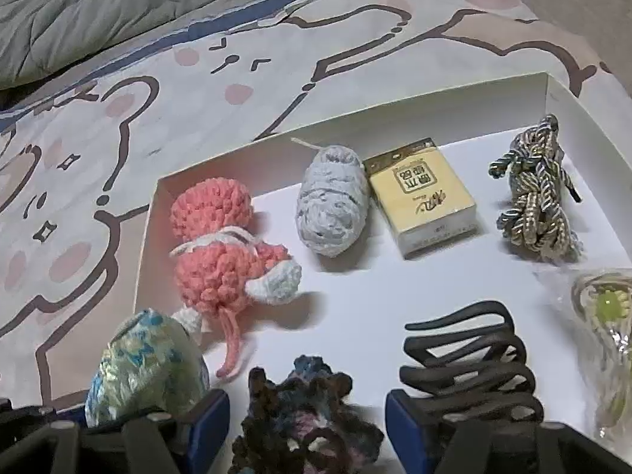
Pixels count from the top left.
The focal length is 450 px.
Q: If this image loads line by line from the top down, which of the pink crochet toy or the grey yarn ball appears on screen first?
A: the grey yarn ball
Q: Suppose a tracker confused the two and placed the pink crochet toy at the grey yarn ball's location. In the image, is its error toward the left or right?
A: right
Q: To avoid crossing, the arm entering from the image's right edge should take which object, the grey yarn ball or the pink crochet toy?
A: the grey yarn ball
